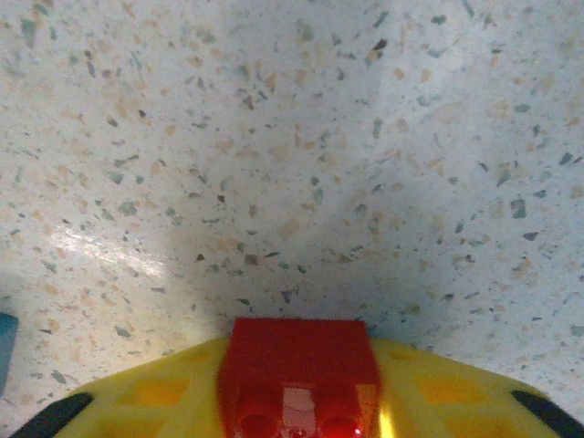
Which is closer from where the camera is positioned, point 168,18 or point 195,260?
point 168,18

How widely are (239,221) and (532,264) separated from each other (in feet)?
0.220

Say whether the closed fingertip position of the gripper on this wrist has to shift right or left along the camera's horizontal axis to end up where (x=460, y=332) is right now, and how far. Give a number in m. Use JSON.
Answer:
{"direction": "right", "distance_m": 0.041}

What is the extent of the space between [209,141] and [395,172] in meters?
0.038

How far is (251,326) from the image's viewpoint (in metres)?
0.086

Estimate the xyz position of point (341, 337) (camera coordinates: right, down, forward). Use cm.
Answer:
(1.1, 2.6, 8.3)

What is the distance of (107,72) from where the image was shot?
6.6cm

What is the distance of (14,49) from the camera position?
0.064 m

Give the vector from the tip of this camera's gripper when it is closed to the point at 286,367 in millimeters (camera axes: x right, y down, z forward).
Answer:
(-3, -5, -19)

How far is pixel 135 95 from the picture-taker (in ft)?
0.220

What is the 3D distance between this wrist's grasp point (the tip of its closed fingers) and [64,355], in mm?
63

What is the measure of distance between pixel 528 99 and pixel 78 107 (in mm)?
86

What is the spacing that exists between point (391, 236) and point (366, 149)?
0.021 meters

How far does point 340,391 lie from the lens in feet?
0.232

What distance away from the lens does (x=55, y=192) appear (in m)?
0.076

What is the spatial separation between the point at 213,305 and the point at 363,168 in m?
0.048

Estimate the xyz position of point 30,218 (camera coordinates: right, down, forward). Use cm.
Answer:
(-5.8, -0.1, 7.8)

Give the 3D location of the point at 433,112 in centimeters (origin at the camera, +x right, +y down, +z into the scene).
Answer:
(2.7, -2.1, 6.8)

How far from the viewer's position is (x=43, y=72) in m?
0.066

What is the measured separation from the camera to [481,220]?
77mm

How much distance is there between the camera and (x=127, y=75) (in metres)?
0.066

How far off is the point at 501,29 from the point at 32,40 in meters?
0.083

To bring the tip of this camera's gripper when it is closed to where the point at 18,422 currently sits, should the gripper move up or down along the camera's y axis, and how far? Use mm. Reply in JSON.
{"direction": "down", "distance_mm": 25}
